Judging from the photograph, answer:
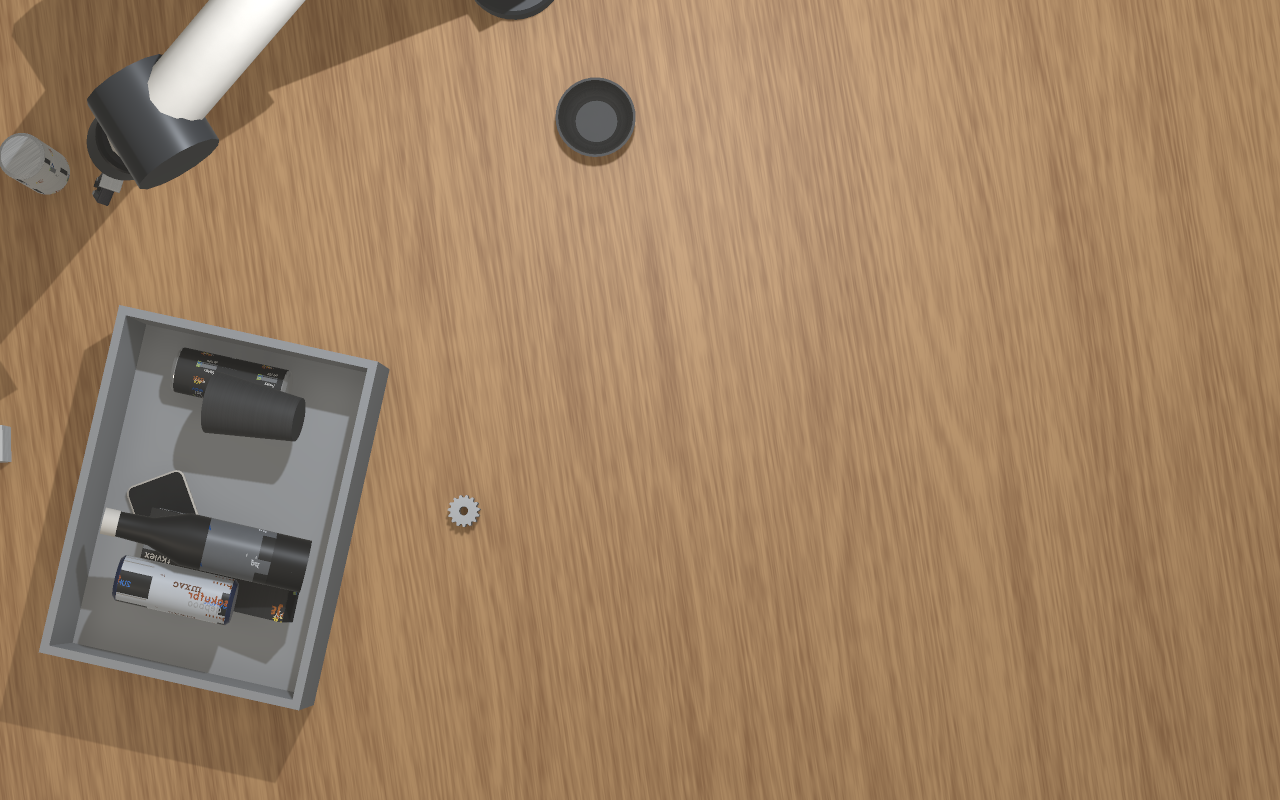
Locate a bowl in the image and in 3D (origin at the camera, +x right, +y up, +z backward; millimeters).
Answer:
[595, 117], at (-52, 331, -3220)

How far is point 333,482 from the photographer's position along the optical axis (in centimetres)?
320.1

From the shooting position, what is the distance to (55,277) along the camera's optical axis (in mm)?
3225

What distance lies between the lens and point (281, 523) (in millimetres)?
3199

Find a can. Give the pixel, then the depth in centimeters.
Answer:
(34, 163), 309.8 centimeters

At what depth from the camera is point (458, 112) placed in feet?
10.59

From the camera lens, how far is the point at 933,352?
320.0 centimetres

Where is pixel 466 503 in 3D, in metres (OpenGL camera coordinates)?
(-0.201, -0.120, -3.180)

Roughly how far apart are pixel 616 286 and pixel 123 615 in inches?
27.17

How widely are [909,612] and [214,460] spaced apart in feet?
2.72

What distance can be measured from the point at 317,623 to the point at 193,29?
76.3 centimetres

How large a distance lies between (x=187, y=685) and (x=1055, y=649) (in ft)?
3.26

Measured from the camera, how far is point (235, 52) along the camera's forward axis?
102.53 inches

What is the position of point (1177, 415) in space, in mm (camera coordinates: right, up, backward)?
(624, -18, -3190)

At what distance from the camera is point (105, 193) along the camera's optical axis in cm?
284.2

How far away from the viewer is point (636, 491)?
3196mm
